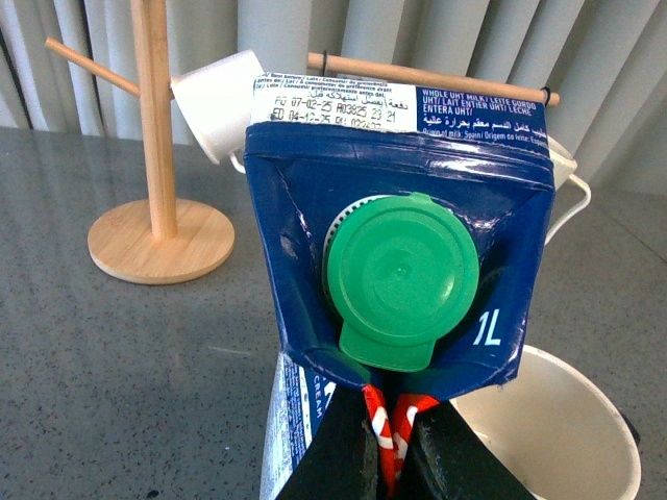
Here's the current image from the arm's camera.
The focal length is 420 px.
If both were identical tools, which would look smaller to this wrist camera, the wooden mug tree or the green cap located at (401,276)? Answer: the wooden mug tree
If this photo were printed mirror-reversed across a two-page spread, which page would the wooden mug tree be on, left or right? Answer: right
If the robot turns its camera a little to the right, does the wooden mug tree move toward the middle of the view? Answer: no
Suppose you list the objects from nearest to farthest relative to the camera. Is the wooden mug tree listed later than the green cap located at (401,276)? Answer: yes
